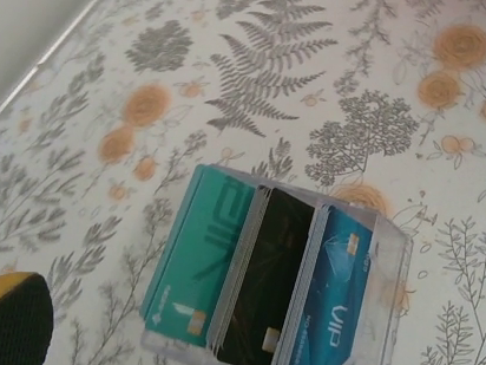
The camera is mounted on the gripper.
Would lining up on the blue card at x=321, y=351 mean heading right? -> Yes
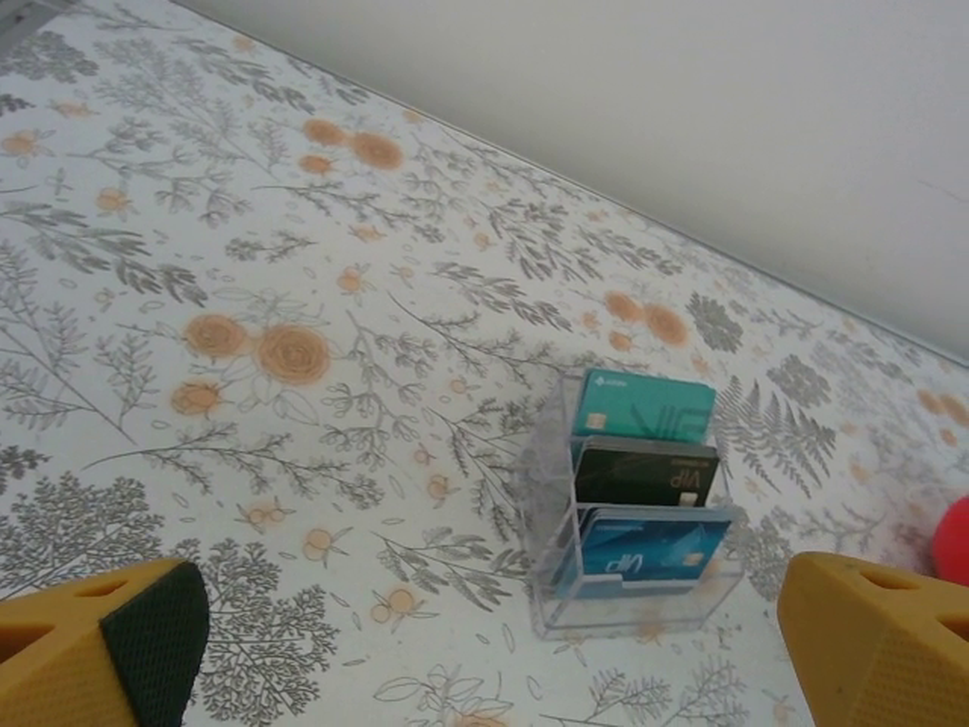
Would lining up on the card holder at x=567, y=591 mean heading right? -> Yes
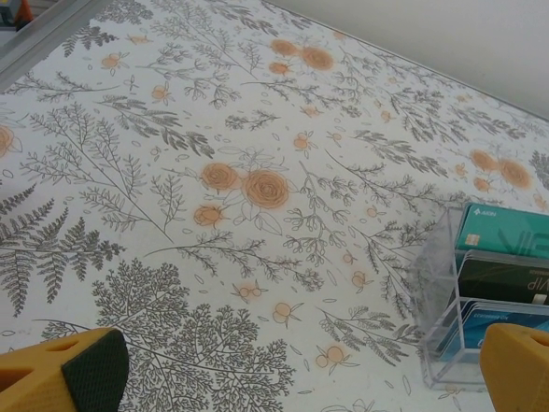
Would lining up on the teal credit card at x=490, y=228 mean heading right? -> Yes
